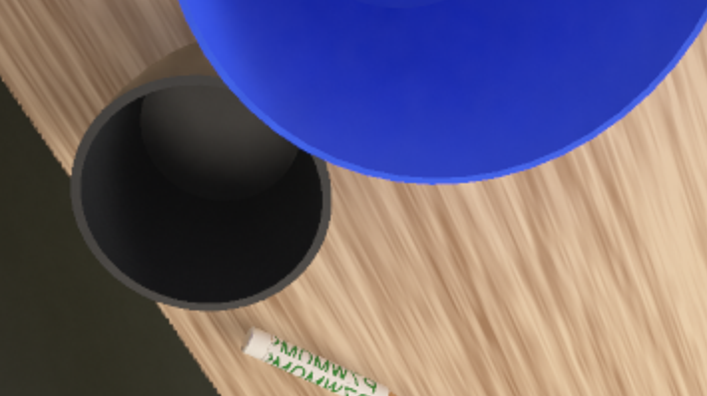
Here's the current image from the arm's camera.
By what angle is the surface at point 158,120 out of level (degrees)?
0
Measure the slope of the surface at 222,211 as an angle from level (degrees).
81
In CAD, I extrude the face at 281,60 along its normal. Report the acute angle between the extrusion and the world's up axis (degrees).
84
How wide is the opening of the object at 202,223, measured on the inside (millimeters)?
104
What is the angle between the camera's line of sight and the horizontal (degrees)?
65
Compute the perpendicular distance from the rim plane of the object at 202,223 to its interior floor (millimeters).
91
